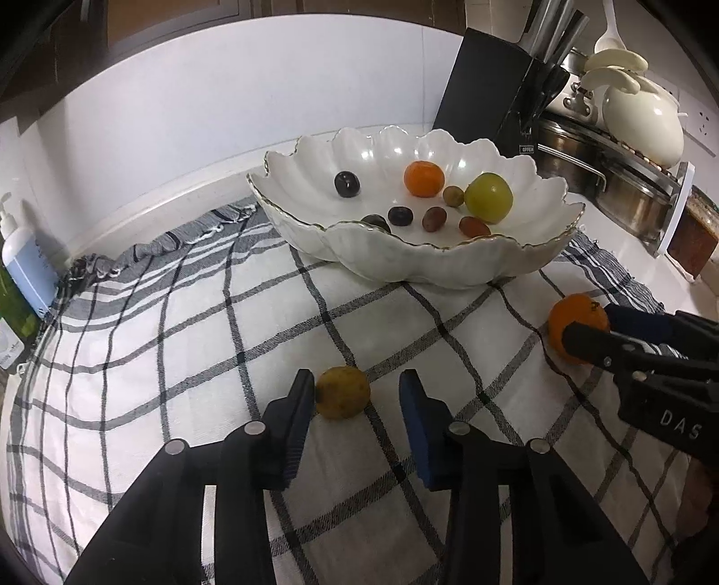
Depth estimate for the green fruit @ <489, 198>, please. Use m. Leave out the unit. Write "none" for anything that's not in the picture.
0.217
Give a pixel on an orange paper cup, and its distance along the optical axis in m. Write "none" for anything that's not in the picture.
none
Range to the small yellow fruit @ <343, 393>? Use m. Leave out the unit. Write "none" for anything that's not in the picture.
0.123
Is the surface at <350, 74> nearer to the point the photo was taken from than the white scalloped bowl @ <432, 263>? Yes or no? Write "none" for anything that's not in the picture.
no
